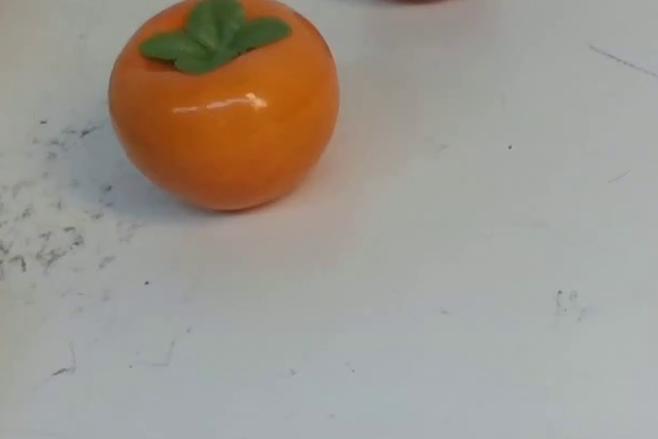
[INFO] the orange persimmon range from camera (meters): 0.34
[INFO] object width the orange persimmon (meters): 0.08
